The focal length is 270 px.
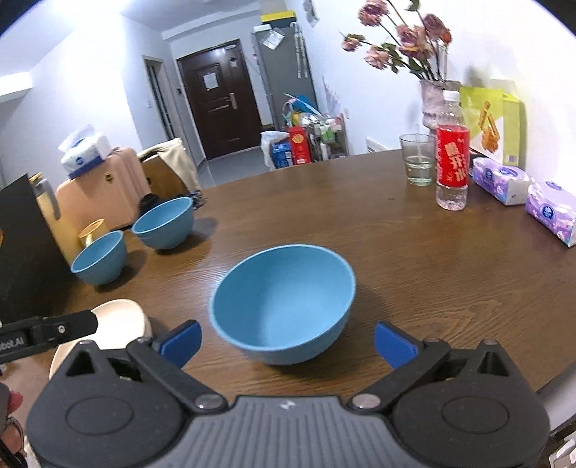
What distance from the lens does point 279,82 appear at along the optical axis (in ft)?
8.746

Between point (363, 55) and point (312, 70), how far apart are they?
5.600ft

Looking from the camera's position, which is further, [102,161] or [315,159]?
[315,159]

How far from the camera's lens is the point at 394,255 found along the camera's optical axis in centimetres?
38.4

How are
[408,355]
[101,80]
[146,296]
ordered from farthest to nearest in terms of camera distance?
[101,80] > [146,296] > [408,355]

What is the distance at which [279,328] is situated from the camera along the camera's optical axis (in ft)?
1.006

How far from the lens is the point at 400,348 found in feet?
0.328

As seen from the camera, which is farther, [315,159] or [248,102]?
[248,102]

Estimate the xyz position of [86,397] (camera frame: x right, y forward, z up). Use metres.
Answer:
(-0.050, 0.045, -0.034)

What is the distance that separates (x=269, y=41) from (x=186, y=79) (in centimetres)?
239.4

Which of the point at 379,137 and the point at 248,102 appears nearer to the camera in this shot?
the point at 379,137

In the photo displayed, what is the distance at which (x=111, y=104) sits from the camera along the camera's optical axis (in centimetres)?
208.3

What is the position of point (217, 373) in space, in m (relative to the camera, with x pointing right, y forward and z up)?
(-0.083, 0.284, -0.133)

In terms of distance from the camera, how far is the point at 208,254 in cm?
50.0

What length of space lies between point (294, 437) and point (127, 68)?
140.76 inches

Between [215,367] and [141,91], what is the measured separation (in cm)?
356.7

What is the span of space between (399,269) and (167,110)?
4.588 meters

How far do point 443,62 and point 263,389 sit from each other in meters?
0.905

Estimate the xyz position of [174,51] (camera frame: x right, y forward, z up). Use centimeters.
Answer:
(-211.3, 345.9, 380.4)

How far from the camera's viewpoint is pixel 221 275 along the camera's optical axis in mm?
437

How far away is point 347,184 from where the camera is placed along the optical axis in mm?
619

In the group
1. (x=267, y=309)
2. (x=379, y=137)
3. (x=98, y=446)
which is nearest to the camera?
(x=98, y=446)

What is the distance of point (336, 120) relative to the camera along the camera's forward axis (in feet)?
6.546
